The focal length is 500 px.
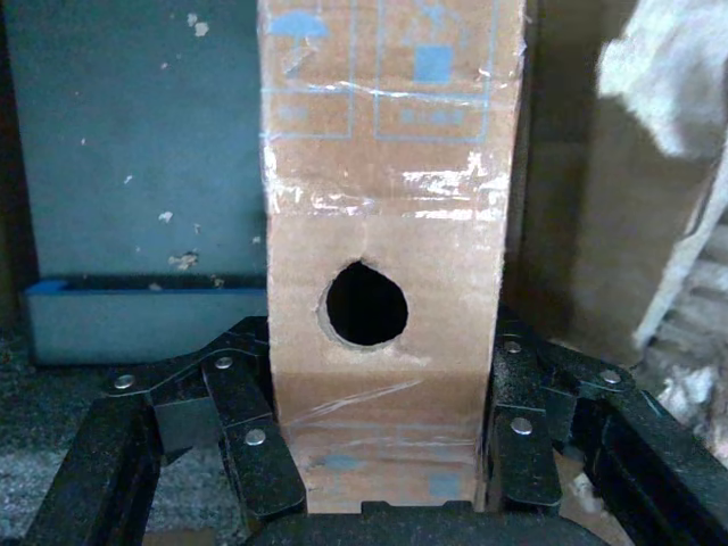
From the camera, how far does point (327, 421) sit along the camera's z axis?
0.374 ft

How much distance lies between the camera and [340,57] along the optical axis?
3.65 inches

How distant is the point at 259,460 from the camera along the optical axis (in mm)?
84

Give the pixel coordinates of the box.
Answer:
(389, 205)

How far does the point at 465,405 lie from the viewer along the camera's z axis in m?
0.112

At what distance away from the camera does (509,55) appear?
0.301 feet

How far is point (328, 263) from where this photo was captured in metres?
0.103

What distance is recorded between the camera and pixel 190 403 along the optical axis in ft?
0.348
